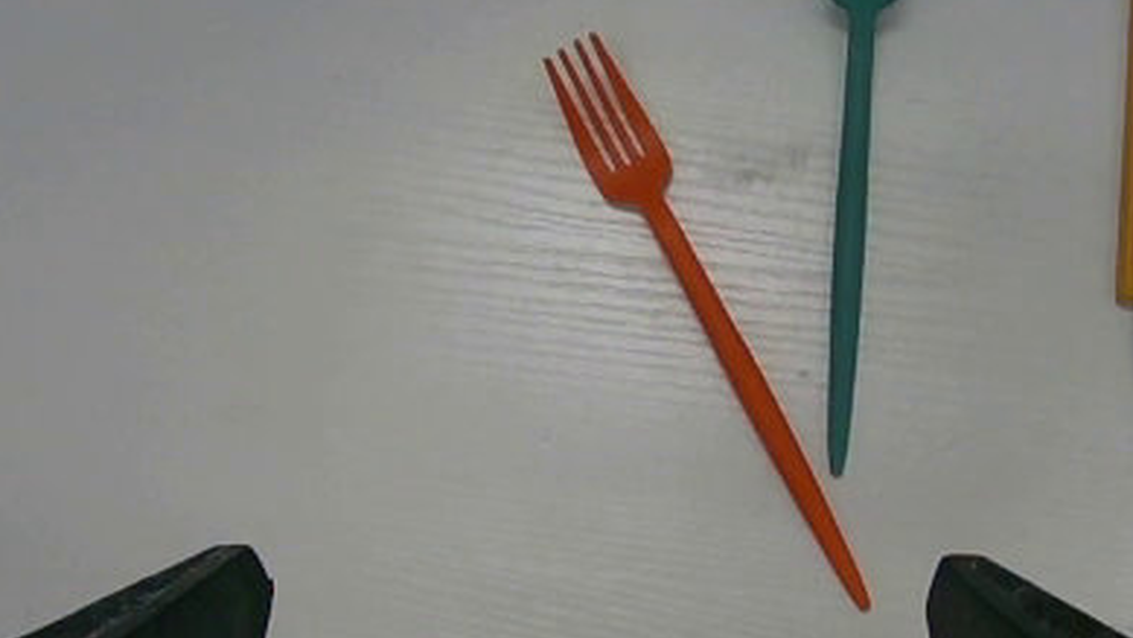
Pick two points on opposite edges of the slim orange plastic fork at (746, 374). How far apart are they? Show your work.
True size ≈ 18.0 cm
Endpoints: (564, 47), (870, 597)
Size in pixels = sqrt((870 - 564)^2 + (597 - 47)^2) = 629 px
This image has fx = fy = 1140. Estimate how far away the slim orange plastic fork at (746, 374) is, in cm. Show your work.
Distance = focal length * true size / size in pixels = 1140 * 18.0 / 629 = 32.6 cm
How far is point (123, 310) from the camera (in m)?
0.337
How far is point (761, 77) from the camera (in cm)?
32.8
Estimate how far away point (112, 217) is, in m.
0.342
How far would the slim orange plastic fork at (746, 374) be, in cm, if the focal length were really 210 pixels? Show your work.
Distance = focal length * true size / size in pixels = 210 * 18.0 / 629 = 6.0 cm
